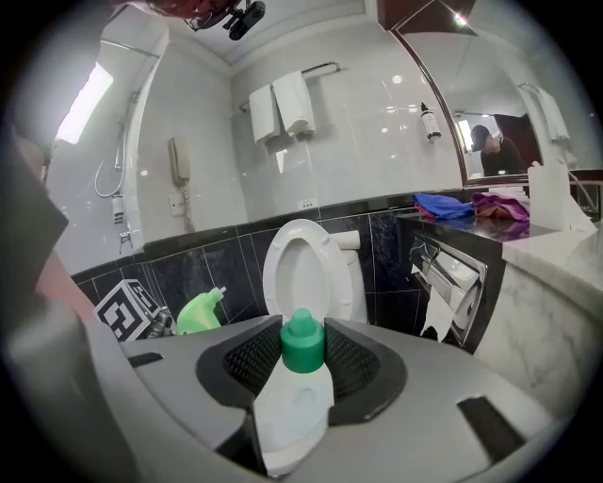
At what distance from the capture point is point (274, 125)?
1.896ft

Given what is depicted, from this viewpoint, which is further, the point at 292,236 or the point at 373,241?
the point at 373,241

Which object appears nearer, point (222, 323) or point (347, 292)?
point (347, 292)

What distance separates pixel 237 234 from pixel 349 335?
0.816m

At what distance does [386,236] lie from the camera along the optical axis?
59.8 cm

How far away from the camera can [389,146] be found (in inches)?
19.88

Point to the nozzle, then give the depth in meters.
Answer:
(220,294), 0.196 meters

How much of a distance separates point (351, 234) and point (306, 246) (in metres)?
0.221

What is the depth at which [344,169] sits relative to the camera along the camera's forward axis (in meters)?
0.601

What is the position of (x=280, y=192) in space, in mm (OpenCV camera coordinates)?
(-127, -267, 739)

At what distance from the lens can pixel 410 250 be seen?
42.5 centimetres

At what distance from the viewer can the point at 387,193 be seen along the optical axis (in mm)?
559

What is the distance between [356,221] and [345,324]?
1.984ft

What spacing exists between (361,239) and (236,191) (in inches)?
29.38

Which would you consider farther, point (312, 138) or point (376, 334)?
point (312, 138)

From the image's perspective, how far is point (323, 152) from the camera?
613 millimetres

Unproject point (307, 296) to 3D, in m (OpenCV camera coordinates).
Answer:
(0.015, 0.210, 0.533)

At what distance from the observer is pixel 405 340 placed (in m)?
0.057
